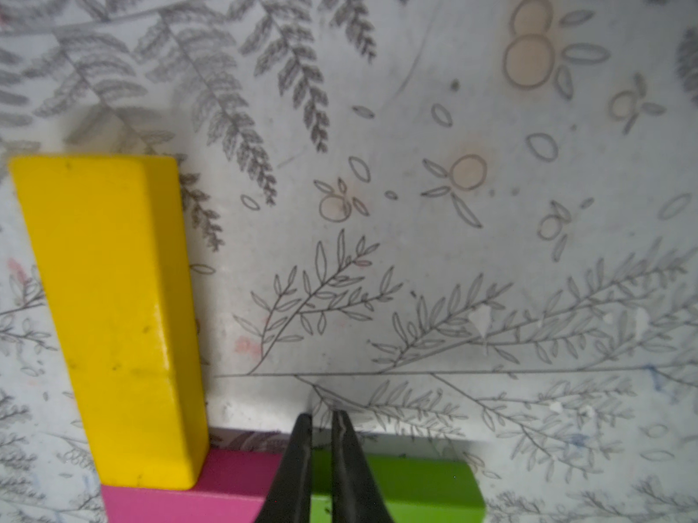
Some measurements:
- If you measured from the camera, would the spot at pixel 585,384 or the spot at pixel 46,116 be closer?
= spot at pixel 46,116
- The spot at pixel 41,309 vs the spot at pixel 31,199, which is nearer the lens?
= spot at pixel 31,199
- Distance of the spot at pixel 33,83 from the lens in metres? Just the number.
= 0.062
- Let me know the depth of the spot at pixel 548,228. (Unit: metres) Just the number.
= 0.082
